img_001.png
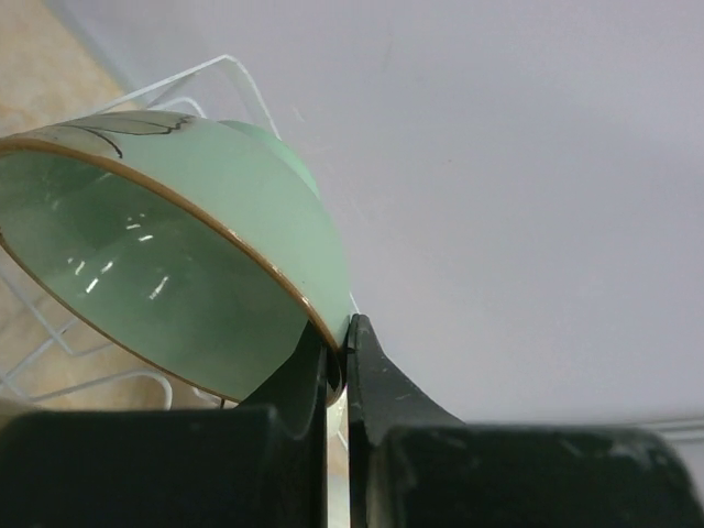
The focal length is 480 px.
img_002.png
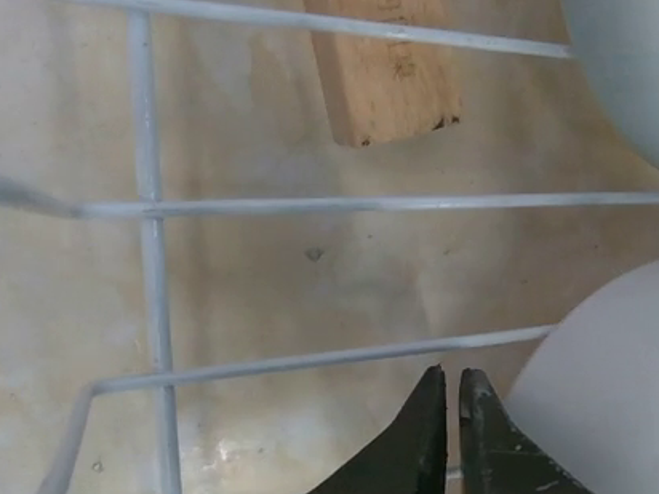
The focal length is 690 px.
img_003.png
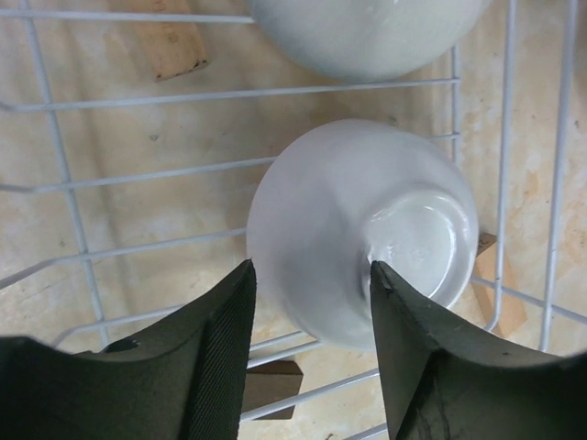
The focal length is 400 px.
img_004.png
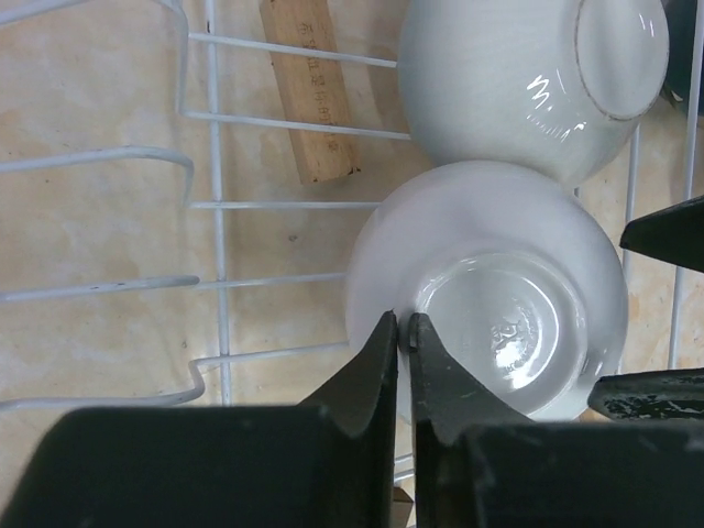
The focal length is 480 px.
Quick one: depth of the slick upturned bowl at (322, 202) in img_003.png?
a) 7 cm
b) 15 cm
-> b) 15 cm
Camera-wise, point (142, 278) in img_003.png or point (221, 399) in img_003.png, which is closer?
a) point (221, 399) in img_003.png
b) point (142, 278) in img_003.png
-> a) point (221, 399) in img_003.png
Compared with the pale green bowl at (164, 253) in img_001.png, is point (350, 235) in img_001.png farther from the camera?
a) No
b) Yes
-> b) Yes
